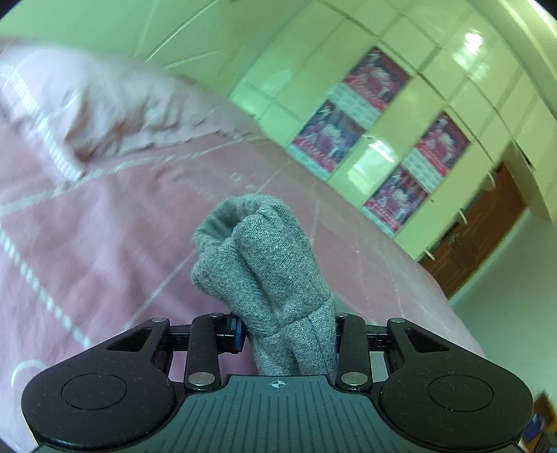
The distance from the camera to the pants at x=261, y=251 is eleven centimetres.
In the depth comparison of the point at x=336, y=114 and the point at x=449, y=245, the closer one is the point at x=336, y=114.
The depth of the point at x=339, y=146 is one hundred seventy-eight centimetres.
The distance separating the brown door at x=470, y=244 and the point at x=435, y=311 is roughly two hundred thirty centimetres.
Given the point at x=129, y=188 and the brown door at x=470, y=244, the farther one from the lens is the brown door at x=470, y=244.
Of the point at x=435, y=311 and the point at x=428, y=156, the one sitting further away is the point at x=428, y=156.
The picture puts the point at x=487, y=194 at a depth of two hundred ten centimetres.
